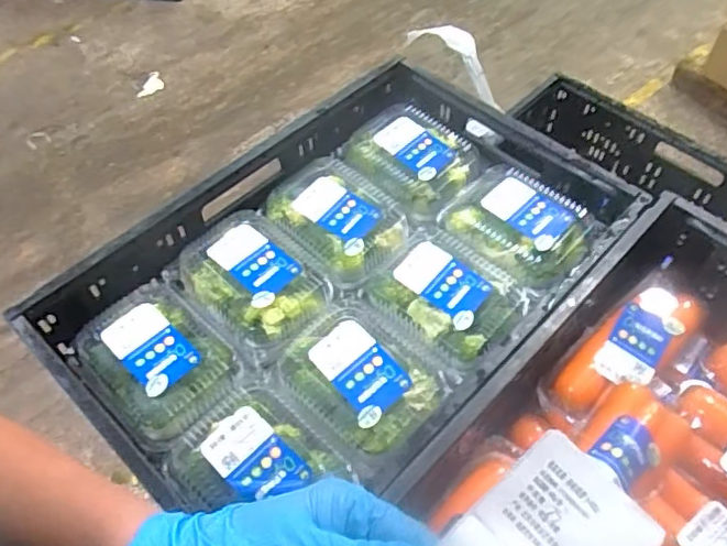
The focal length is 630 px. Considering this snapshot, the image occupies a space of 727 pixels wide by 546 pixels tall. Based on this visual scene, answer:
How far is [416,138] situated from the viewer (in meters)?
0.830

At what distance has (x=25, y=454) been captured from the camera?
0.326 meters

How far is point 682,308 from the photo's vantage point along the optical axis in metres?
0.732

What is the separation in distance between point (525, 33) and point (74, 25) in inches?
66.41

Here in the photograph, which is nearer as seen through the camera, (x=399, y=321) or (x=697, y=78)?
(x=399, y=321)

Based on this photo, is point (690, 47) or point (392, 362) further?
point (690, 47)

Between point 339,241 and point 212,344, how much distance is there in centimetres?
18.9

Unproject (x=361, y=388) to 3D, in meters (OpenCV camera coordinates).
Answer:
(-0.002, 0.113, 0.625)

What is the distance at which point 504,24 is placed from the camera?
2.280 metres

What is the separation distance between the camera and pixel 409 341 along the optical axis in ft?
2.275

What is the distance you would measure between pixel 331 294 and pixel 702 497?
1.426 feet

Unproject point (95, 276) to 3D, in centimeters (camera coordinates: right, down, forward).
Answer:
(-29.3, 0.4, 69.6)

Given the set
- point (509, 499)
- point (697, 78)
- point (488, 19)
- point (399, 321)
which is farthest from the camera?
point (488, 19)

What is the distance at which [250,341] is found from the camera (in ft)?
2.287

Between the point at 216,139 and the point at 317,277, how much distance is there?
4.706 feet

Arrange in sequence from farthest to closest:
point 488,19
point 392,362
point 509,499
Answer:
point 488,19
point 392,362
point 509,499

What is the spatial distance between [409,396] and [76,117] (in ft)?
6.165

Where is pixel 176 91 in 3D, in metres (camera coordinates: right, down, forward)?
(-0.622, -0.602, 2.121)

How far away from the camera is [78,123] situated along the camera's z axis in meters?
2.093

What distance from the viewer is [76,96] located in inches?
84.79

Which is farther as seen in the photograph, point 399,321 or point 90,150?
point 90,150

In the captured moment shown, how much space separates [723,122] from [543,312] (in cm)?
173.3

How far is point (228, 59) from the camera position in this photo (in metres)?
2.244
